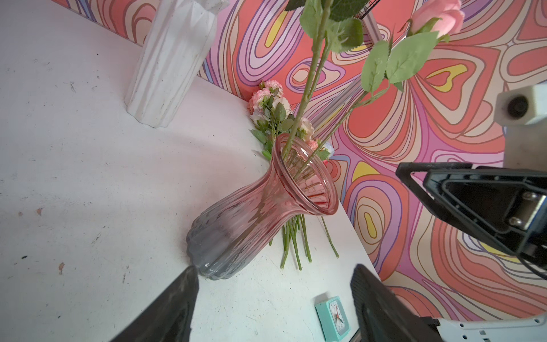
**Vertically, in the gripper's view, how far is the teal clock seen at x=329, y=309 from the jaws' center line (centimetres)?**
down by 32.4 cm

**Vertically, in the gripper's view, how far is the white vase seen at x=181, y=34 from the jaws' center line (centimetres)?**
up by 12.3 cm

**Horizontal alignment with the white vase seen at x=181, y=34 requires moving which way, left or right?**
left

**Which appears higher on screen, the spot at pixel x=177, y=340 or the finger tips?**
the finger tips

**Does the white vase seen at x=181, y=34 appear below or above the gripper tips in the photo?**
above

